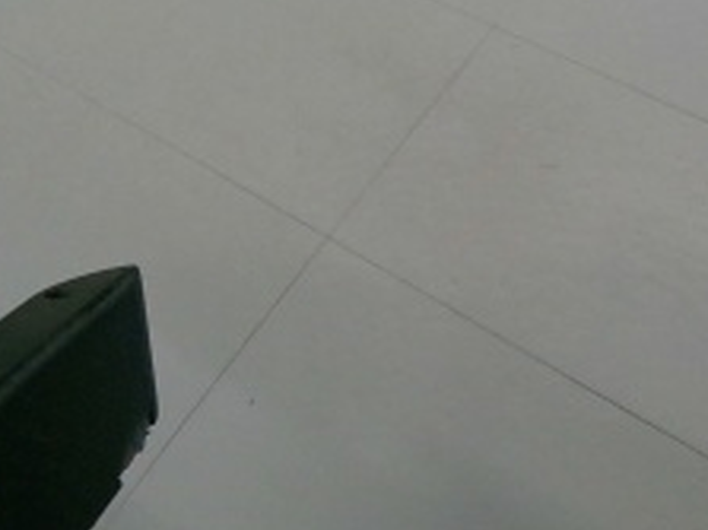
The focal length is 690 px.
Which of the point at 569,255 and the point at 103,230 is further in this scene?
the point at 103,230

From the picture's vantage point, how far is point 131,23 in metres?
0.240

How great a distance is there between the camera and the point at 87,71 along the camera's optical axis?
0.233 metres

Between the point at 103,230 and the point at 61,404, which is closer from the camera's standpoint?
the point at 61,404

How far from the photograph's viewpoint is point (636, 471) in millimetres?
160

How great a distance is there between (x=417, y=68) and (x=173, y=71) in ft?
0.260

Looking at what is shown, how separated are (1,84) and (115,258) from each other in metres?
0.080

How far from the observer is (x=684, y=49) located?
0.211 m

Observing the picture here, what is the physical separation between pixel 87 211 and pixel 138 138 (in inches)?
1.09

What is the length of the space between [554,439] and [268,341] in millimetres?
78

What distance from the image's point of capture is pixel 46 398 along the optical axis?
0.234 feet

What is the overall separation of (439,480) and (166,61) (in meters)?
0.158

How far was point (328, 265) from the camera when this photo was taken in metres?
0.193

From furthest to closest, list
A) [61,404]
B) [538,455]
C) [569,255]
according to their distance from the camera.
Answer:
1. [569,255]
2. [538,455]
3. [61,404]

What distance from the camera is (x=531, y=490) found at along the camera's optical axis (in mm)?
162

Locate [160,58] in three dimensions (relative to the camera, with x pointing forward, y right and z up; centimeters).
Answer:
(23.2, -6.3, 6.8)

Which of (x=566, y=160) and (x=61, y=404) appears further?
(x=566, y=160)

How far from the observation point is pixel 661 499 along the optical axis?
157mm

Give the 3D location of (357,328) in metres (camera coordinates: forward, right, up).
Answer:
(0.185, 0.001, -0.017)

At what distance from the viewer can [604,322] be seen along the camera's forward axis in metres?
0.176

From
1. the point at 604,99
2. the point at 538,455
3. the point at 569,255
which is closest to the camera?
the point at 538,455

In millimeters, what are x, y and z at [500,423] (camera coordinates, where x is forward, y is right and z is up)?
(169, 37, -39)

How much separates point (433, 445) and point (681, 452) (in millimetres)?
60
